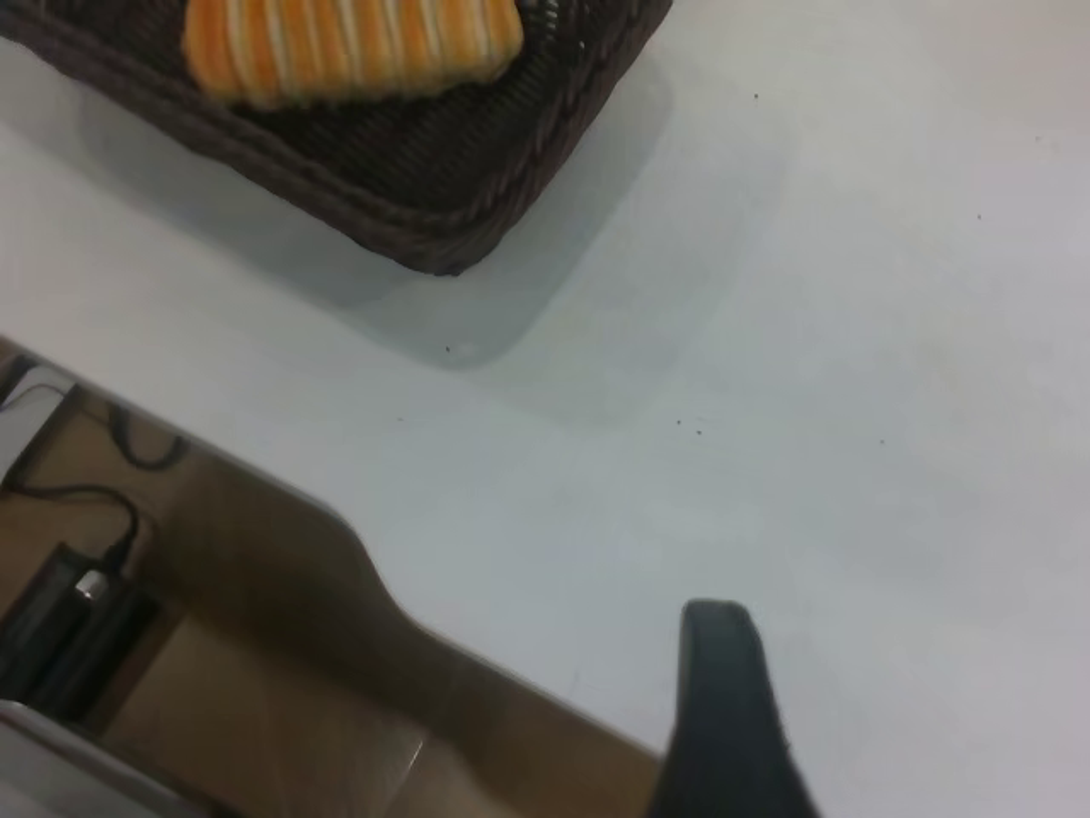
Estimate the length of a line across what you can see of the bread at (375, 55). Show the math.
Physical span ≈ 14.6 cm
Edges: (184, 55), (518, 55)
Span in pixels = 518 - 184 = 334 px
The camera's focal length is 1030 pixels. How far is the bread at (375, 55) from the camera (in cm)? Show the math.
Depth = focal length * physical span / span in pixels = 1030 * 14.6 / 334 = 45.0 cm
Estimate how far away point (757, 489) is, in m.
0.439
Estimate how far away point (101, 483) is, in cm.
145.4
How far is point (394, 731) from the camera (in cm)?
132.8
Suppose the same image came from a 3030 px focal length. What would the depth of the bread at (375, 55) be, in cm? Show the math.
Depth = focal length * physical span / span in pixels = 3030 * 14.6 / 334 = 132.4 cm
